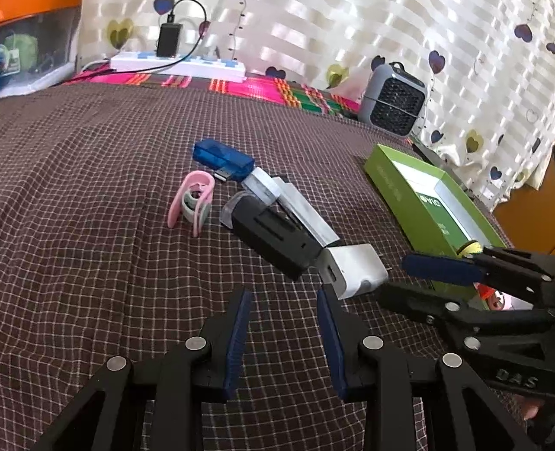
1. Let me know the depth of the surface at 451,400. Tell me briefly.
The surface at 451,400 appears at a camera distance of 0.047 m.
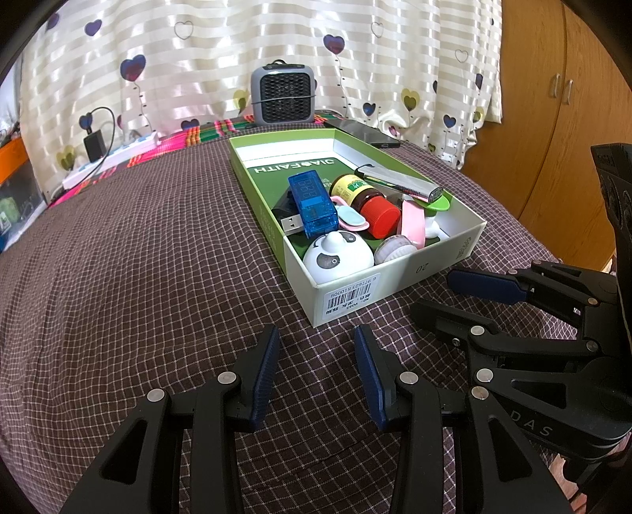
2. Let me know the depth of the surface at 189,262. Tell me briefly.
The surface at 189,262 appears at a camera distance of 0.161 m.
